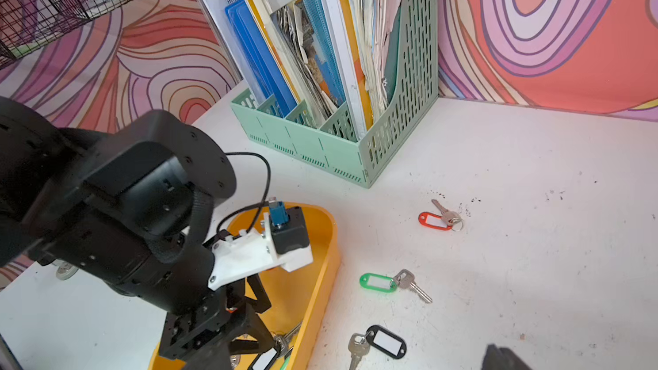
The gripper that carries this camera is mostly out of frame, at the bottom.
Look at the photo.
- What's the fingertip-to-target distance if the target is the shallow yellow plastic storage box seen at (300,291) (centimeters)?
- 32.5 centimetres
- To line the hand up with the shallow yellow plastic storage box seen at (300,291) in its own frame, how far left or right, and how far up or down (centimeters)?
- left by 8.5 centimetres; down by 19.9 centimetres
